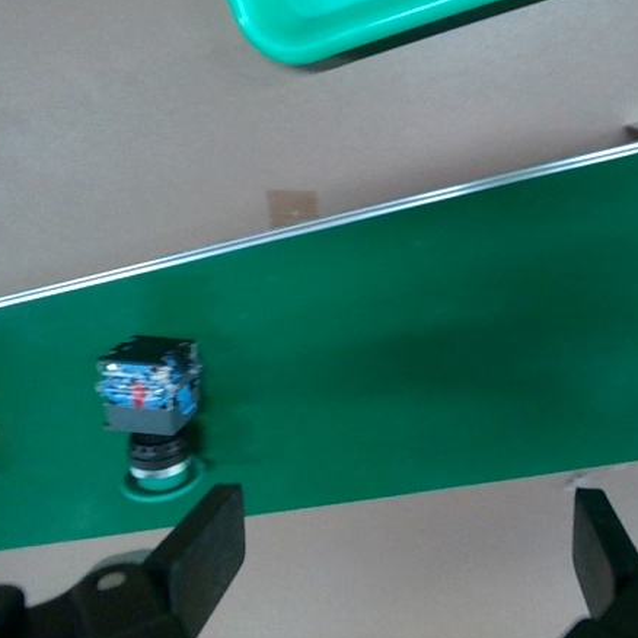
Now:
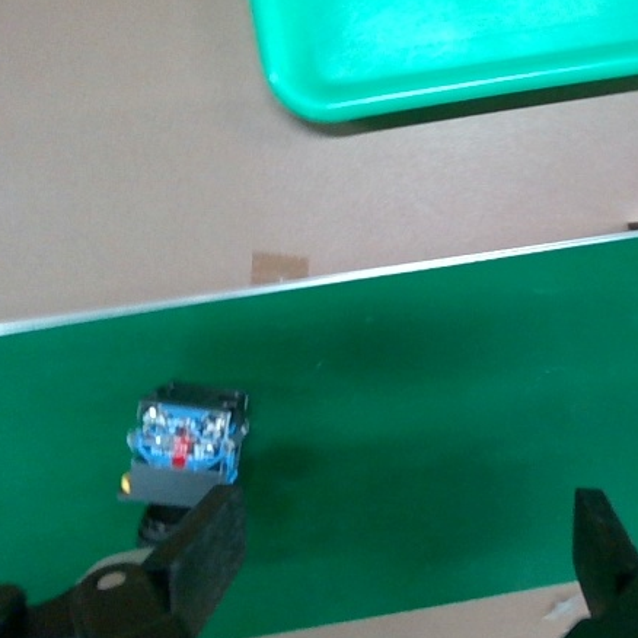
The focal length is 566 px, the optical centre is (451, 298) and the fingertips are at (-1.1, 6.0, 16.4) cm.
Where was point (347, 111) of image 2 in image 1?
[320, 50]
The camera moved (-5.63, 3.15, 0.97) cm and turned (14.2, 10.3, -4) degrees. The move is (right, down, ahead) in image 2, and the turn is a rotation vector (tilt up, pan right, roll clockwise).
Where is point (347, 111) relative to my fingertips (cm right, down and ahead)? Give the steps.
Same point in image 1: (320, 50)
Lens distortion: small
With the camera's turn undone = (320, 50) rotated by (-14.2, -10.3, 4) degrees = (234, 183)
Shift in x = 234 − 347 = -113 px
Pixels from centre = 234 − 451 = -217 px
Depth = (focal length × move right − pixels from centre × move ahead) ÷ shift = (566 × (-5.63) − (-217) × 0.97) ÷ (-113) = (-3186.58 − (-210.49)) ÷ (-113) = -2976.09 ÷ (-113) = 26.3 cm
Right of the camera = (x − centre x) × depth ÷ focal length = (347 − 451) × 26.3 ÷ 566 = -4.8 cm
Down from the camera = (y − centre y) × depth ÷ focal length = (111 − 298) × 26.3 ÷ 566 = -8.7 cm
Offset = (right, down, depth) − fingertips = (-4.8, -8.7, 26.3) − (-1.1, 6.0, 16.4) = (-3.7, -14.7, 9.9) cm
Is that point where the fingertips would close? no
